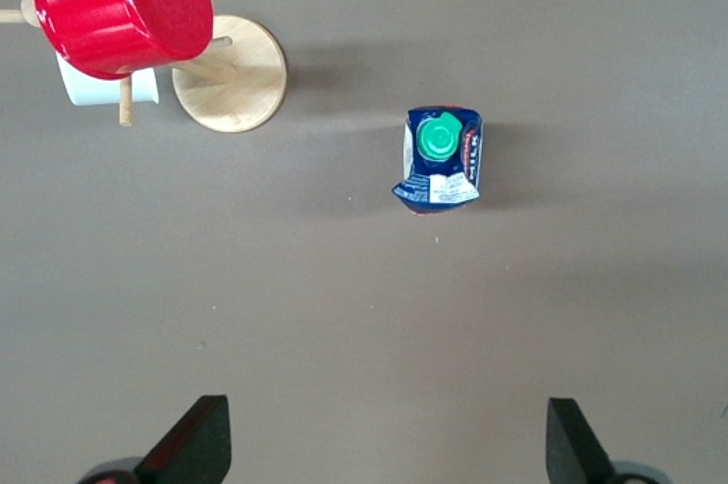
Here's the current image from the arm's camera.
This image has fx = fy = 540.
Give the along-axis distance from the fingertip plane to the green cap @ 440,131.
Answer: The green cap @ 440,131: 25.1 centimetres.
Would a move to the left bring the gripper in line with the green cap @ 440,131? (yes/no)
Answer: no
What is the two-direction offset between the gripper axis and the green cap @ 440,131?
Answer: Shift 2.4 centimetres to the right and 11.2 centimetres up.
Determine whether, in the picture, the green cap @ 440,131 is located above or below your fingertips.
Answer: In the picture, the green cap @ 440,131 is above the fingertips.
